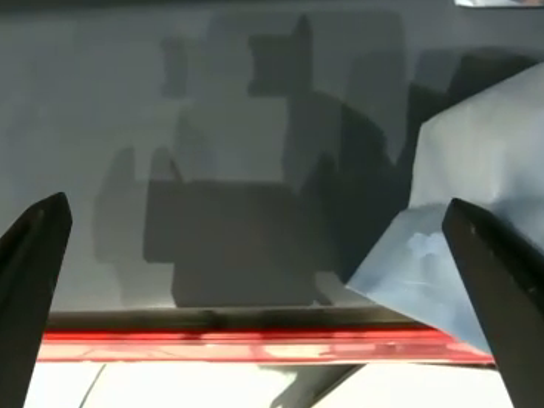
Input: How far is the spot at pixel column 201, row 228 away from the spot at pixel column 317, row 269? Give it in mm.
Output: 51 mm
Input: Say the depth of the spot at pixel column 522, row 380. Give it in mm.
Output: 95 mm
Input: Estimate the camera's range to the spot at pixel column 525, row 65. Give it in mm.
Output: 213 mm
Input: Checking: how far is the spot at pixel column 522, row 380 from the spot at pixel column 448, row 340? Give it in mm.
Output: 108 mm
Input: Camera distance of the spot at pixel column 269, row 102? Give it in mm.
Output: 207 mm
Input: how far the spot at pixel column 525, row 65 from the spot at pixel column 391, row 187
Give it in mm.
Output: 74 mm
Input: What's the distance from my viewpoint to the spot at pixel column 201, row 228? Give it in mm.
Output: 200 mm
